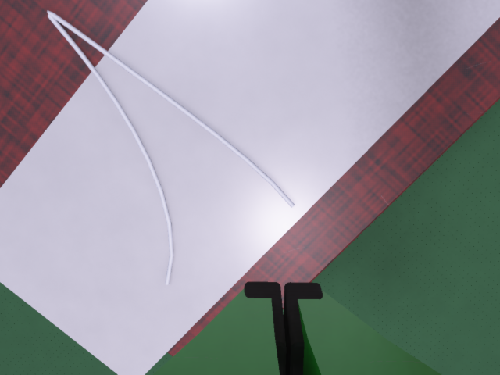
[INFO] point (x=315, y=3) separation from fingertips: 0.319 metres
[INFO] TCP delta to point (x=316, y=102): 0.041 metres right, 0.018 metres up and 0.300 metres forward
[INFO] side offset from the jaws to point (x=63, y=93): 0.169 metres left
[INFO] point (x=63, y=93) along-axis distance ahead of gripper: 0.309 metres
[INFO] Up/down (gripper camera) from the gripper axis to point (x=63, y=93): Up
